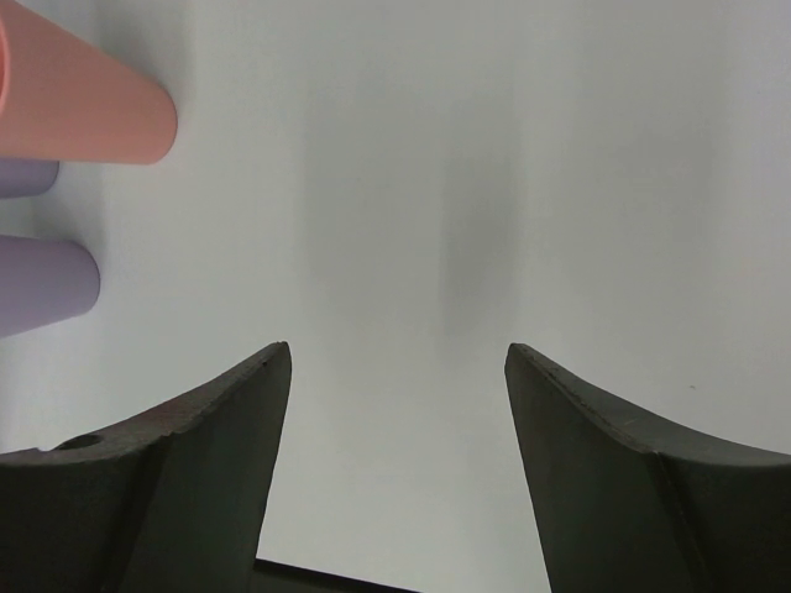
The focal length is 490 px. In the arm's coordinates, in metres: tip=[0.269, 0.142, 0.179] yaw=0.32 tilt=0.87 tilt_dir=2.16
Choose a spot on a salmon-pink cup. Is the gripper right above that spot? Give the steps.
Salmon-pink cup: pixel (72, 104)
Spot straight below the gripper: (477, 311)
Gap right in the image ~ -0.204 m
Gap up in the image ~ 0.117 m
Image right, in the arm's axes = (cos(yaw), sin(yaw)) = (cos(0.32), sin(0.32)) = (0.949, 0.315)
Image up, in the arm's axes = (-sin(yaw), cos(yaw)) = (-0.315, 0.949)
Move = gap right * image right + gap up * image up = -0.204 * (0.949, 0.315) + 0.117 * (-0.315, 0.949) = (-0.230, 0.047) m
New position = tip + move = (0.269, 0.142) + (-0.230, 0.047) = (0.039, 0.189) m
Length of the move = sqrt((-0.230)**2 + 0.047**2) = 0.235 m
Lined up (within 0.02 m)? 0.235 >= 0.02, so no
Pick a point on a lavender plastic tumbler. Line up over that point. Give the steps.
Lavender plastic tumbler: pixel (47, 277)
Spot straight below the gripper: (477, 311)
Gap right in the image ~ -0.291 m
Gap up in the image ~ 0.023 m
Image right, in the arm's axes = (cos(yaw), sin(yaw)) = (cos(0.32), sin(0.32)) = (0.949, 0.315)
Image up, in the arm's axes = (-sin(yaw), cos(yaw)) = (-0.315, 0.949)
Move = gap right * image right + gap up * image up = -0.291 * (0.949, 0.315) + 0.023 * (-0.315, 0.949) = (-0.283, -0.070) m
New position = tip + move = (0.269, 0.142) + (-0.283, -0.070) = (-0.014, 0.072) m
Length of the move = sqrt((-0.283)**2 + (-0.070)**2) = 0.292 m
Lined up already (within 0.02 m)? 0.292 >= 0.02, so no
